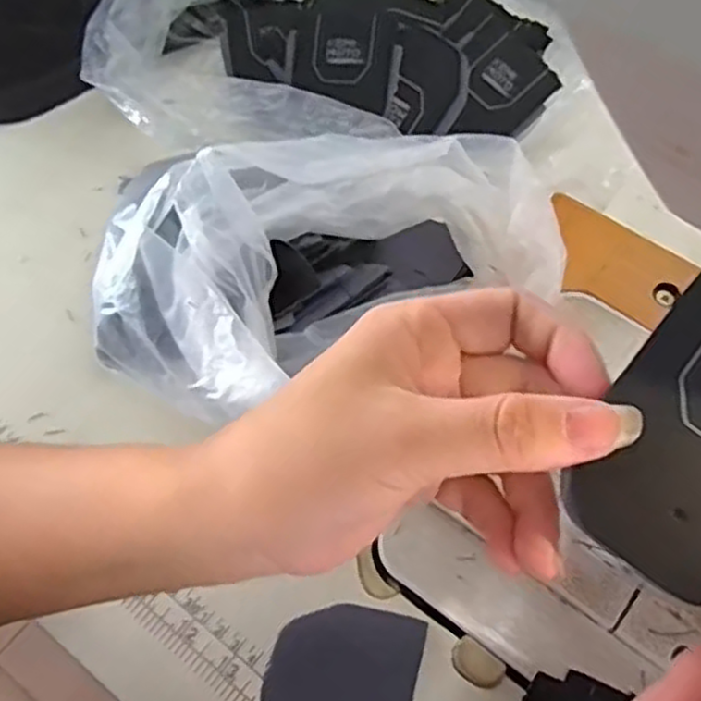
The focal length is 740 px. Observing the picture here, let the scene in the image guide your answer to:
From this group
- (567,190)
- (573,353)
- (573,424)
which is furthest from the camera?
(567,190)

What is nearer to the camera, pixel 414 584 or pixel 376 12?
pixel 414 584

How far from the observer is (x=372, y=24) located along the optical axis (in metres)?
0.444

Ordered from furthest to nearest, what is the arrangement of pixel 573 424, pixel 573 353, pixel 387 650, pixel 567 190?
pixel 567 190 → pixel 387 650 → pixel 573 353 → pixel 573 424

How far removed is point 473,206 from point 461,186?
1.1 centimetres

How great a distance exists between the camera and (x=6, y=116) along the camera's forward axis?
0.482 metres

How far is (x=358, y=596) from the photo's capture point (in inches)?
13.50

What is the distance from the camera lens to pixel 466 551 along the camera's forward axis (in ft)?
1.124

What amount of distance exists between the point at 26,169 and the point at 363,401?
367 mm

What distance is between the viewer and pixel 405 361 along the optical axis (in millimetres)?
206

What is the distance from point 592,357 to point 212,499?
0.364 feet

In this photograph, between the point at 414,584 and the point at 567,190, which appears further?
the point at 567,190

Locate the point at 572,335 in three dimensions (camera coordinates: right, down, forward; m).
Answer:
(0.063, -0.004, 0.207)

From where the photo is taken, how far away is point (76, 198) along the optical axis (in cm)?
45.1

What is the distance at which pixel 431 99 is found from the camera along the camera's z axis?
0.446 meters

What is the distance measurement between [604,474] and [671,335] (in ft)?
0.137

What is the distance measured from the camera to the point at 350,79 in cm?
45.2

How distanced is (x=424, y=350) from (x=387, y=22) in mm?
308

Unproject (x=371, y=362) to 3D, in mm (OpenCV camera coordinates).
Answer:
(6, 4, 202)

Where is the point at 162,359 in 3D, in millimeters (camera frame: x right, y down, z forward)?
(-87, 4, 345)

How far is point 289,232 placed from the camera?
379 millimetres

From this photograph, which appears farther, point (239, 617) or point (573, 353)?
point (239, 617)

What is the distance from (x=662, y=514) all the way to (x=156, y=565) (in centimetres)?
14.3
